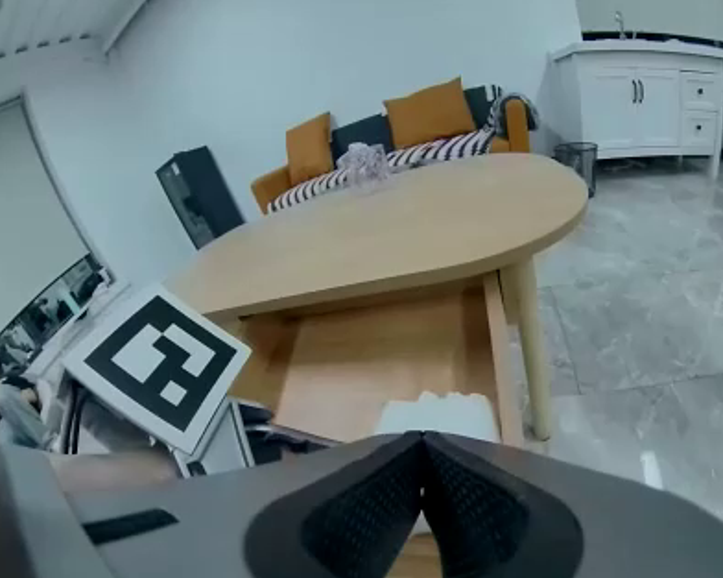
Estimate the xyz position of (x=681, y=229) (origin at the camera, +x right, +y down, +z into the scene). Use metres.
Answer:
(1.246, -0.258, 0.648)

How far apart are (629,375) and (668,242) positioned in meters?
0.693

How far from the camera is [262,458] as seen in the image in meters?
0.133

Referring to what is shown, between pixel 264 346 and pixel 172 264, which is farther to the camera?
pixel 172 264

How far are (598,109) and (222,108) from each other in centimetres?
277.7

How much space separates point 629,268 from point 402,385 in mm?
905

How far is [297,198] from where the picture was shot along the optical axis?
1.737 metres

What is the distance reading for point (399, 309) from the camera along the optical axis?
0.368 m

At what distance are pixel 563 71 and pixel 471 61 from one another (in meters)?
0.599

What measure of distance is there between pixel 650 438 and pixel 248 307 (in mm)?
709

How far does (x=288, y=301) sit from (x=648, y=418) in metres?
0.672

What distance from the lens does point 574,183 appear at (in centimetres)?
28.3

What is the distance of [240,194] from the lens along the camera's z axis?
264.1cm

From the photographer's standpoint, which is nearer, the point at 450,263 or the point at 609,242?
the point at 450,263

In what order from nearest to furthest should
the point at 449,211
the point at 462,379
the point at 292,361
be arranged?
the point at 462,379 < the point at 449,211 < the point at 292,361

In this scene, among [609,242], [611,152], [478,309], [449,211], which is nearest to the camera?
[478,309]

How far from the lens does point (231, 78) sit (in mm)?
1992

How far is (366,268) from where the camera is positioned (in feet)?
0.945

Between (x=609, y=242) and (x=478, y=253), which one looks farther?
(x=609, y=242)

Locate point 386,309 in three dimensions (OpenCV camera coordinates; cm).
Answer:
(3.3, 2.8, 37.8)

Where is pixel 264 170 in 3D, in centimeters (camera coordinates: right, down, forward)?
(-88.6, -103.9, 241.7)

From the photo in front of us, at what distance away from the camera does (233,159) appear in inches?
96.05

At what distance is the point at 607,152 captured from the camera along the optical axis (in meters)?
1.068
